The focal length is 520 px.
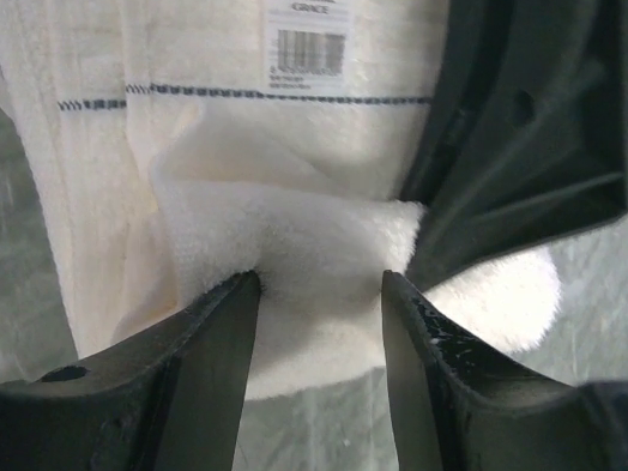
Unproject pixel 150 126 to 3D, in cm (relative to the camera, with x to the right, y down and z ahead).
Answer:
(-4.6, -3.1, 14.6)

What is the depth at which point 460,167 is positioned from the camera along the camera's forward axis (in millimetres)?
150

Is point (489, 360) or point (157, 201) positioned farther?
point (157, 201)

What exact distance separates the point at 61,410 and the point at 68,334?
118 mm

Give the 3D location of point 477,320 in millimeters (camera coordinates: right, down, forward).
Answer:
(57, 29, 177)

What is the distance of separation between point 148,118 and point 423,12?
0.336 ft

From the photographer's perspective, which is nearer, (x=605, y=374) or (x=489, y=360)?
(x=489, y=360)

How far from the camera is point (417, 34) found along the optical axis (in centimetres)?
18.0

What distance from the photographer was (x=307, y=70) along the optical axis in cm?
16.3

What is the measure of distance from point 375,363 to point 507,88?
0.099 meters

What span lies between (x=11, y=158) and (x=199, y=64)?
0.056m

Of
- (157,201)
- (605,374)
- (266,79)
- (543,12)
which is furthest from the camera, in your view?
(605,374)

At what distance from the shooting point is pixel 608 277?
1.024 feet

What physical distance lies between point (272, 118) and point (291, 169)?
0.056 ft

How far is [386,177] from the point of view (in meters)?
0.186

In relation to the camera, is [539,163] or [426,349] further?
[539,163]

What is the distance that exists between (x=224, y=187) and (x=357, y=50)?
0.225ft

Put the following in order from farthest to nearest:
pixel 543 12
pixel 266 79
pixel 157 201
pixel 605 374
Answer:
pixel 605 374, pixel 266 79, pixel 157 201, pixel 543 12

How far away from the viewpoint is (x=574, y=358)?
0.298 m

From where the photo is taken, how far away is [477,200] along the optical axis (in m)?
0.153

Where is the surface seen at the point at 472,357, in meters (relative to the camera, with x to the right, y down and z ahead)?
(0.026, 0.020, 0.085)

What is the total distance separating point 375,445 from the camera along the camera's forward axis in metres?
0.219

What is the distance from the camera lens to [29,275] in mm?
143
